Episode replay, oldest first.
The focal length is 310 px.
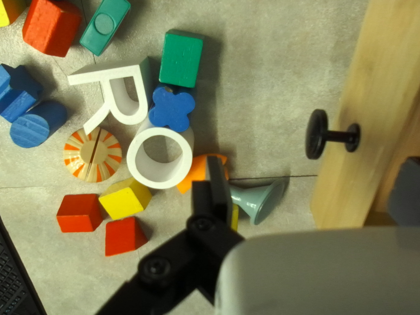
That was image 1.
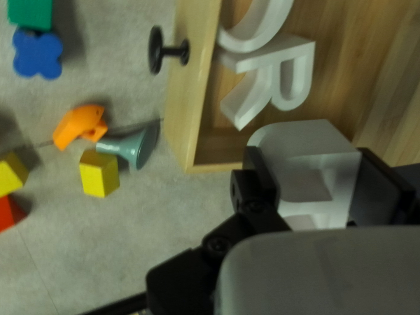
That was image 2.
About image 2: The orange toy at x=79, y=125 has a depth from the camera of 0.31m.
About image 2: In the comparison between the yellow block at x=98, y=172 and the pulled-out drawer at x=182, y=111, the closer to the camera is the pulled-out drawer.
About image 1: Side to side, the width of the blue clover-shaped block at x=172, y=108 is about 0.03m.
